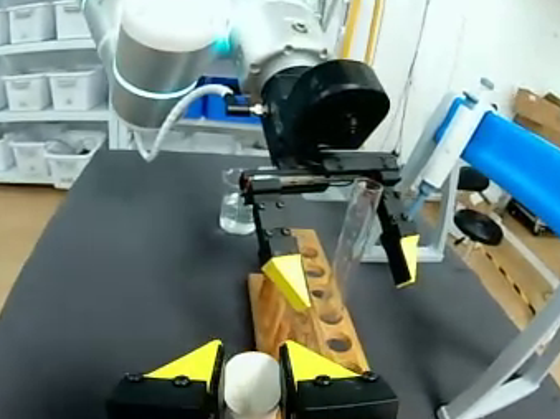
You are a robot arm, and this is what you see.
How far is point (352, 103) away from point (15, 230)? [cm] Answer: Point (352, 103) and point (15, 230) sit about 196.4 cm from each other.
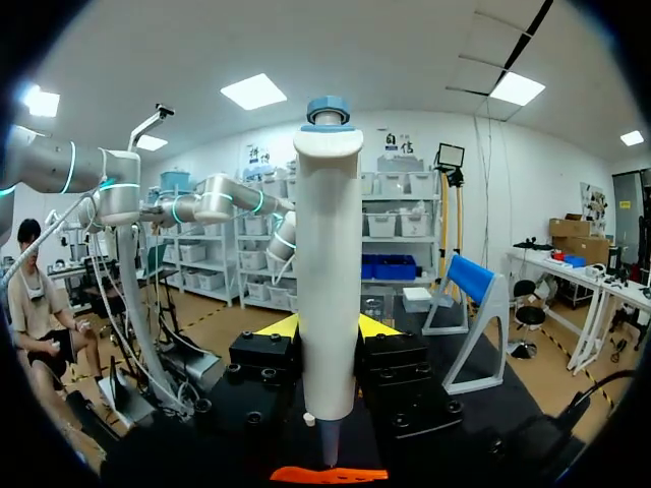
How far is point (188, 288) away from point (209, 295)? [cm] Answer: Point (188, 288) and point (209, 295) sit about 50.4 cm from each other.
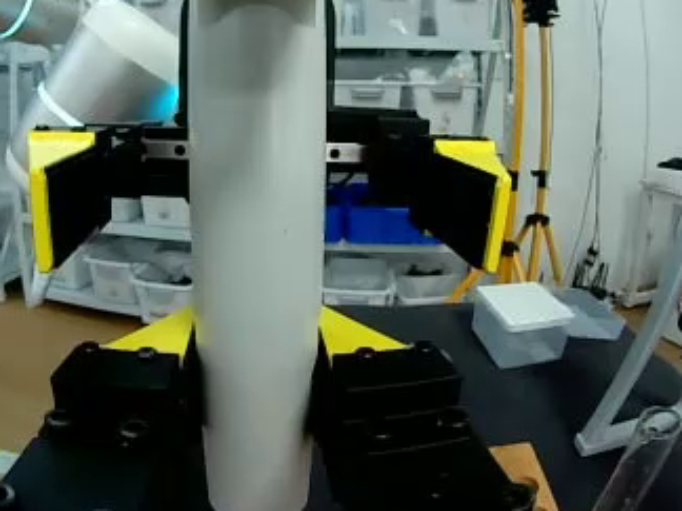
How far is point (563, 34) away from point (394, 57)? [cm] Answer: Point (563, 34) and point (394, 57) sit about 107.0 cm from each other.
